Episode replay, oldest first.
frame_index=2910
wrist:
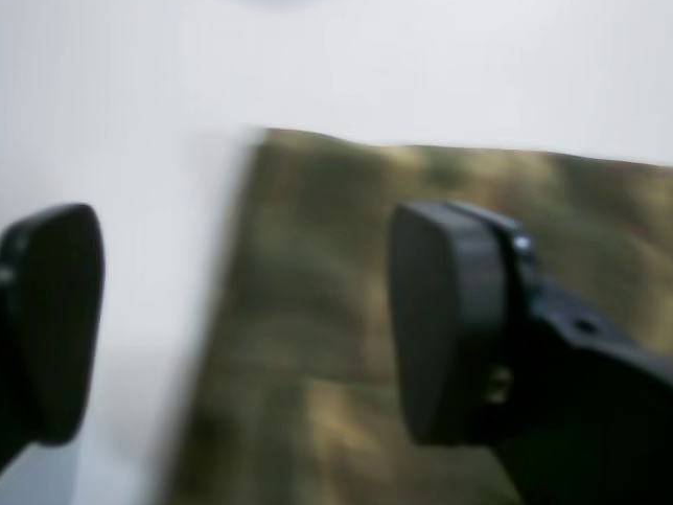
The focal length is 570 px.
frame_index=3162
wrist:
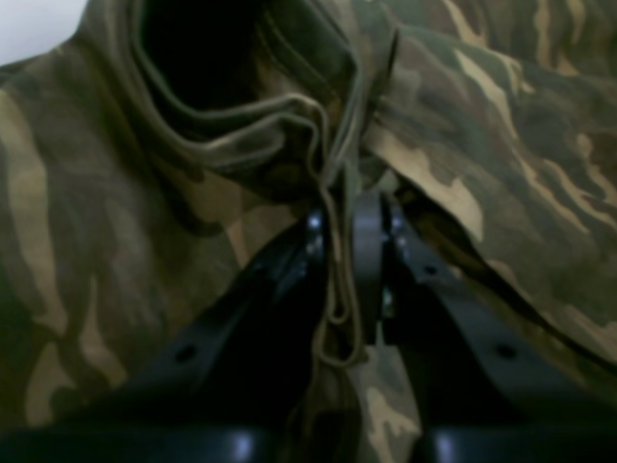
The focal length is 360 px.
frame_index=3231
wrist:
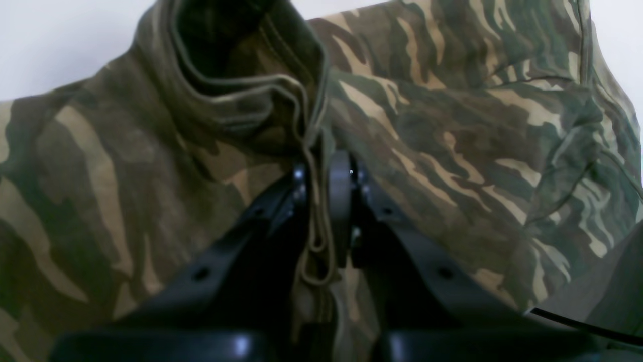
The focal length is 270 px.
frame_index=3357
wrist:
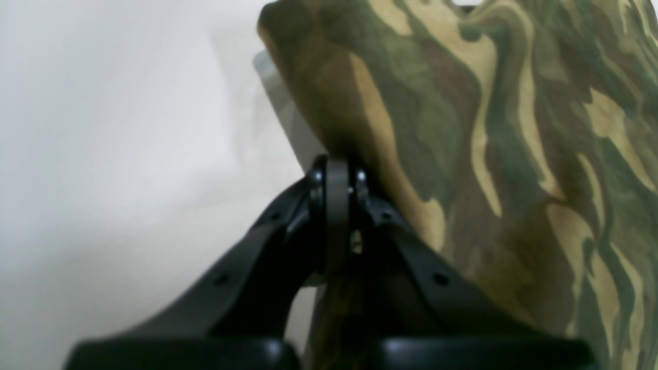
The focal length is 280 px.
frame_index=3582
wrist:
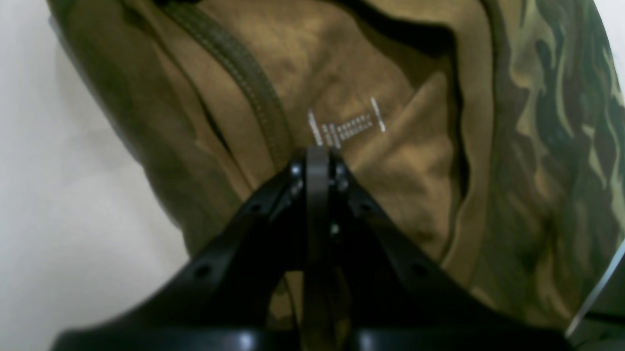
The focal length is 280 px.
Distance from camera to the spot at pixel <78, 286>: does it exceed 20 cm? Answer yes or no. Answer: No
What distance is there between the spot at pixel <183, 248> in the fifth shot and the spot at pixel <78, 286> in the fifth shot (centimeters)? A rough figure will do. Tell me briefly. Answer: About 4 cm, straight-line.
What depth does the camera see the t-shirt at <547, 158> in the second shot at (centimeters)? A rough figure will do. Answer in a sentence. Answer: Its depth is about 17 cm.
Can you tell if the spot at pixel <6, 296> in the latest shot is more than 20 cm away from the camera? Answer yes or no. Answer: No
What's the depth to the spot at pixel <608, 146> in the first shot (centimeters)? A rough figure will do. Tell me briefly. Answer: About 23 cm from the camera.
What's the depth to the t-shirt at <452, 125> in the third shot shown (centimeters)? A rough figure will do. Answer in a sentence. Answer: I'd estimate 19 cm.
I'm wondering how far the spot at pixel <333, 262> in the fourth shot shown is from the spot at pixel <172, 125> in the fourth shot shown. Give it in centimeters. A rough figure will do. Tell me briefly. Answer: Around 9 cm, point to point.
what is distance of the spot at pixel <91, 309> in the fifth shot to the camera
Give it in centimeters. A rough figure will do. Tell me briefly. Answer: Approximately 10 cm.
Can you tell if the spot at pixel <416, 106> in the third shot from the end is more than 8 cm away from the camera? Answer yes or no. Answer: Yes
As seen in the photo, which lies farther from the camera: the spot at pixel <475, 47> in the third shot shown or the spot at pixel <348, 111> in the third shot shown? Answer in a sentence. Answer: I think the spot at pixel <475, 47> in the third shot shown.
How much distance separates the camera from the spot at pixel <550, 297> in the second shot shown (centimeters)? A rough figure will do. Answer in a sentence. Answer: The camera is 16 cm from the spot at pixel <550, 297> in the second shot shown.
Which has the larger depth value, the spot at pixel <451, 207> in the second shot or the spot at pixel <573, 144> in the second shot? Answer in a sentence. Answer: The spot at pixel <573, 144> in the second shot lies farther out.
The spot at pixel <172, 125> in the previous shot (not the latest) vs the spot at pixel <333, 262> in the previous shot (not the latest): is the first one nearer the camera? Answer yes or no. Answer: No
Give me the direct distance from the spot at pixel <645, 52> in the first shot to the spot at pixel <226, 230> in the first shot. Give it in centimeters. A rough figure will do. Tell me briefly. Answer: approx 18 cm
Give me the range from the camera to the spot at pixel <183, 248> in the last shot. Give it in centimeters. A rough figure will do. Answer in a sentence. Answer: It's roughly 11 cm from the lens.
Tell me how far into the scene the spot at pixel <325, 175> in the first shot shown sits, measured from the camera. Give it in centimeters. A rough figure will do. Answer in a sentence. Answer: I'd estimate 23 cm.
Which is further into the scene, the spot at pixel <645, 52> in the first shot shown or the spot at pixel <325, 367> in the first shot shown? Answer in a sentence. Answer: The spot at pixel <645, 52> in the first shot shown is the more distant one.
